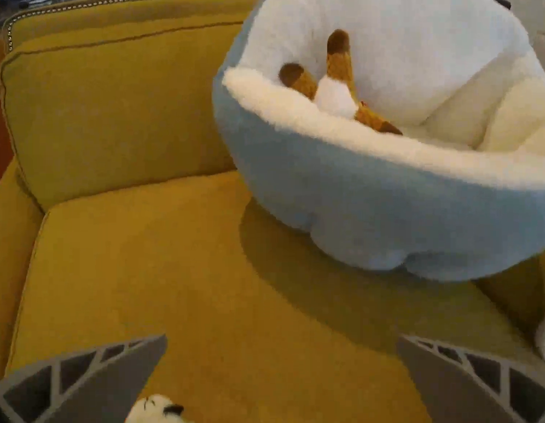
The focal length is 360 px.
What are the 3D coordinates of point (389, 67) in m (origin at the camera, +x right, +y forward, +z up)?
(0.153, 0.460, 0.191)

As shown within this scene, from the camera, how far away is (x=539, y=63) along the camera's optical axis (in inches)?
19.49

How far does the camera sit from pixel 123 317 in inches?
14.47

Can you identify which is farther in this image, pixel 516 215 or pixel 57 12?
pixel 57 12

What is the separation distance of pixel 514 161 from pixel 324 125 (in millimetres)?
168

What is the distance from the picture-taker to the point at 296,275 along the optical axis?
41.7 cm

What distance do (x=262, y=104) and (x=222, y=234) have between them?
0.667ft

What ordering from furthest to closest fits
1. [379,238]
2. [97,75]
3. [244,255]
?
[97,75] > [244,255] > [379,238]

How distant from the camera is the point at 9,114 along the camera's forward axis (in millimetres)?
593

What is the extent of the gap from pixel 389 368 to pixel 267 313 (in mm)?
136

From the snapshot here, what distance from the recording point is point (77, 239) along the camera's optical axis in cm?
48.5

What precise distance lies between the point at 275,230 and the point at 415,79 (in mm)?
284

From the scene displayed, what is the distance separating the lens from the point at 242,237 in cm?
47.2

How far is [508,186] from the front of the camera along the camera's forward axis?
0.871 feet

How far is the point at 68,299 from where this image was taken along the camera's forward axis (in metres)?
0.394

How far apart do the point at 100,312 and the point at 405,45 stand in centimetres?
49.5

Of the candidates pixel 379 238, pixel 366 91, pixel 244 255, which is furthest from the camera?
pixel 366 91

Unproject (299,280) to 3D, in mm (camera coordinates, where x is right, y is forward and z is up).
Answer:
(33, 411, -80)

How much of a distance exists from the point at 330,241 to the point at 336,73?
0.196 metres

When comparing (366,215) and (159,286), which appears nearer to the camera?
(366,215)

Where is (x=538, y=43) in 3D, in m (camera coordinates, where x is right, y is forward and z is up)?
(1.835, 2.188, 1.200)

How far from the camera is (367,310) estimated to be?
37.6 centimetres
